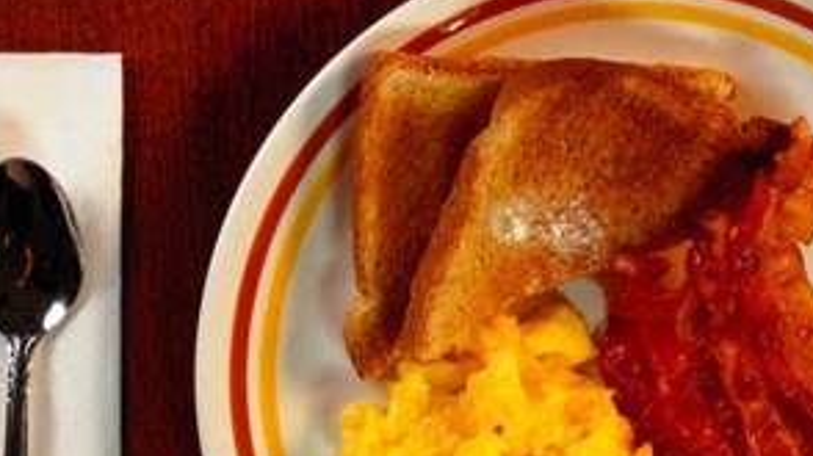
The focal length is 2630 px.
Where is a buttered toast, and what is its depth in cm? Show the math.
Location: (518, 186)
Edges: (358, 252), (734, 92)
Apparent size = sqrt((734 - 358)^2 + (252 - 92)^2) = 409 px
Real size: about 11.0 cm
Distance from the camera = focal length * real size / apparent size = 2630 * 11.0 / 409 = 70.7 cm
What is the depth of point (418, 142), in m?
0.714
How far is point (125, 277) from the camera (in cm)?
73.4
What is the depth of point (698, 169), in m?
0.706
